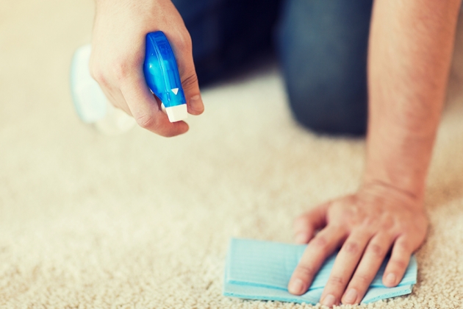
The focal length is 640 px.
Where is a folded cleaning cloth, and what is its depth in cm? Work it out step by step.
Position in the image: (278, 271)
Edge pixels: (226, 268), (411, 285)
Size in the image = √((411 − 226)² + (285 − 268)²) = 186 px
True size ≈ 17.5 cm
Distance from the camera = focal length × true size ÷ size in the image = 640 × 17.5 ÷ 186 = 60.2 cm
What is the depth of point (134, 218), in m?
0.703
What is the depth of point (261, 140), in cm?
84.6
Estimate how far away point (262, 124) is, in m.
0.880
